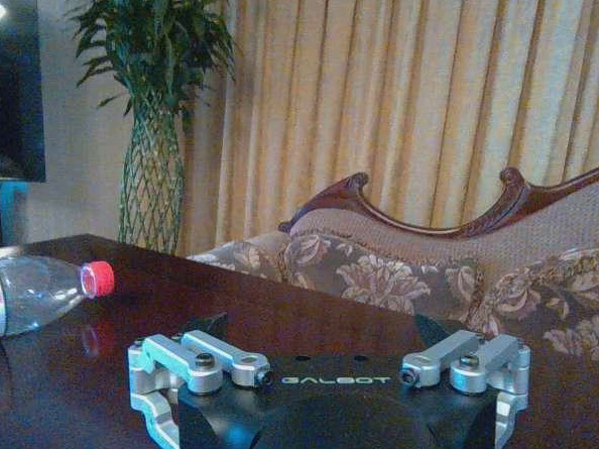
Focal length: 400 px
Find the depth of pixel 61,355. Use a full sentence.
In camera coordinates, pixel 61,355 has a depth of 0.30 m.

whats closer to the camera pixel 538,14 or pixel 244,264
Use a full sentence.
Out of pixel 538,14 and pixel 244,264, closest to the camera is pixel 244,264.

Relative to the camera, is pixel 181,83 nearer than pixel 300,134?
Yes.

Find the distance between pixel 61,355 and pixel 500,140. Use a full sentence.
The real-world distance between pixel 61,355 and pixel 500,140 is approximately 1.98 m.

